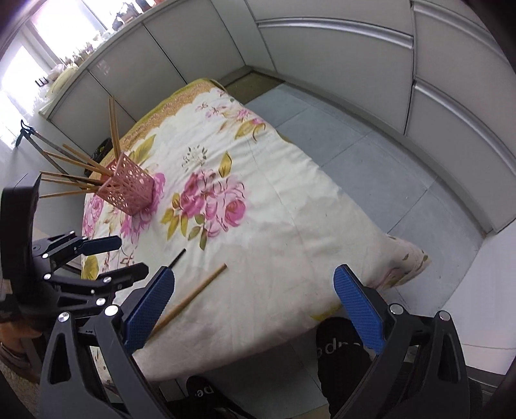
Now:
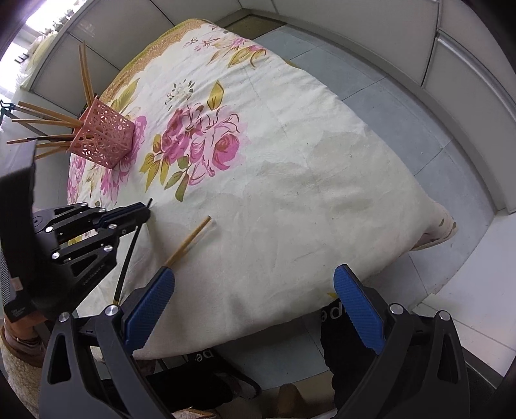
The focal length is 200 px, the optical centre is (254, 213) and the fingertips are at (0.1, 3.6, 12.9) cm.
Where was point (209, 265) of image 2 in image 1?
[221, 296]
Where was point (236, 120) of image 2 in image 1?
[242, 188]
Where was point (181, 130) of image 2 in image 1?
[197, 192]
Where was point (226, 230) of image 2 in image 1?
[235, 271]
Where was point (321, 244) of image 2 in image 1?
[304, 279]
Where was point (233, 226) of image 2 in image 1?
[240, 268]
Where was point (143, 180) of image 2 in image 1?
[164, 230]
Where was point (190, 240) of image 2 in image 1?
[208, 279]
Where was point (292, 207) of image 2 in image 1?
[283, 254]
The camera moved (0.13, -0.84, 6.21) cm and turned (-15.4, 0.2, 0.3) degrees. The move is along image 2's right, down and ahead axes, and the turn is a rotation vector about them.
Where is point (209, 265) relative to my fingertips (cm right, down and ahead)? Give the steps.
Same point in image 1: (221, 296)
Lens distortion: too large to triangulate
Depth by eye ≈ 17.0 cm
Right of the camera ≈ -4.0 cm
Down from the camera ≈ 4.7 cm
From the fingertips = (right, down, depth) − fingertips = (-4.0, 4.7, 17.0) − (0.1, 3.6, 12.9) = (-4.1, 1.1, 4.1) cm
Would closing now pinch that exact spot? no
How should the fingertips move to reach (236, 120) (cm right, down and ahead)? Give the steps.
Same point in image 1: (242, 188)
Lens distortion: too large to triangulate
Depth by eye ≈ 19.4 cm
Right of the camera ≈ -1.9 cm
Down from the camera ≈ -9.8 cm
From the fingertips = (right, down, depth) − fingertips = (-1.9, -9.8, 19.4) − (0.1, 3.6, 12.9) = (-2.0, -13.4, 6.5) cm
Would closing now pinch that exact spot? no
